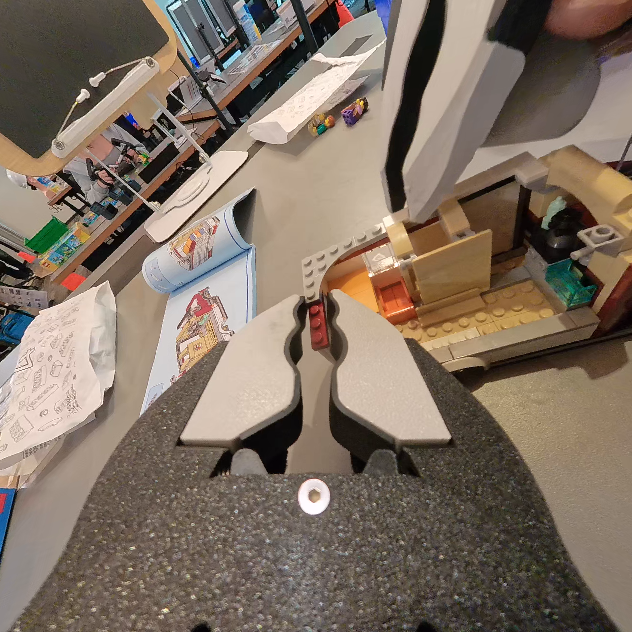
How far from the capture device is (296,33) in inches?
60.71

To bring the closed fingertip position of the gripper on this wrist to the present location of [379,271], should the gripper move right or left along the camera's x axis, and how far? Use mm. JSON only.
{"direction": "right", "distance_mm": 34}

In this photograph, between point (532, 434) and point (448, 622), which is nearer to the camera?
point (448, 622)

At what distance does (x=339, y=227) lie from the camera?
10.02 inches

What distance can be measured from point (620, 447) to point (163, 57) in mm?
687

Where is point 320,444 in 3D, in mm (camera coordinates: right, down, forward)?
(2, 77, 159)

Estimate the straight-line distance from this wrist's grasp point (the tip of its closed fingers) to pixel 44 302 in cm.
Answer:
453.9

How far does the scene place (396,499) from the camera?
4.9 cm

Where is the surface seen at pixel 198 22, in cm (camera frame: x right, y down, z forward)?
(-82.3, -206.7, 186.5)

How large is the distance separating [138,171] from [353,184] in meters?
1.799

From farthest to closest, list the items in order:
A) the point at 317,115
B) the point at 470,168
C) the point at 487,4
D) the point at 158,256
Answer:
1. the point at 317,115
2. the point at 158,256
3. the point at 470,168
4. the point at 487,4

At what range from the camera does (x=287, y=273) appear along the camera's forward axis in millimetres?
256

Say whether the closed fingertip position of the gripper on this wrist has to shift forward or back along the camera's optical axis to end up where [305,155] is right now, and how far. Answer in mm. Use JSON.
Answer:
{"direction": "forward", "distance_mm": 226}

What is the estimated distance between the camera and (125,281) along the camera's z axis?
17.22 inches

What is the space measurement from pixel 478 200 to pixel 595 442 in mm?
113

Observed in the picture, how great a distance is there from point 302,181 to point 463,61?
282 millimetres

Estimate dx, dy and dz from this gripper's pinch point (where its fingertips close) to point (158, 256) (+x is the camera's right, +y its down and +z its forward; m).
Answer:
(-0.181, -0.059, 0.162)

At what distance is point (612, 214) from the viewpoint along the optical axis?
89mm

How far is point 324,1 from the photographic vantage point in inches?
60.58

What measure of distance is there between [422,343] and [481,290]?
0.132ft

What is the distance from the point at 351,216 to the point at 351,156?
0.355 feet

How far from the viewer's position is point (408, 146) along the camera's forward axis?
11.9 centimetres

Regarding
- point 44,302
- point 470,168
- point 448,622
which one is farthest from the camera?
point 44,302

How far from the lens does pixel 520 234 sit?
5.35 inches

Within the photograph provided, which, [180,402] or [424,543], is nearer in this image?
[424,543]

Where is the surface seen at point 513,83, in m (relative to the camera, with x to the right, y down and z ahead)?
(0.059, -0.069, 0.079)

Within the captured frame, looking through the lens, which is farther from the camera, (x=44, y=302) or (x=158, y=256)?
(x=44, y=302)
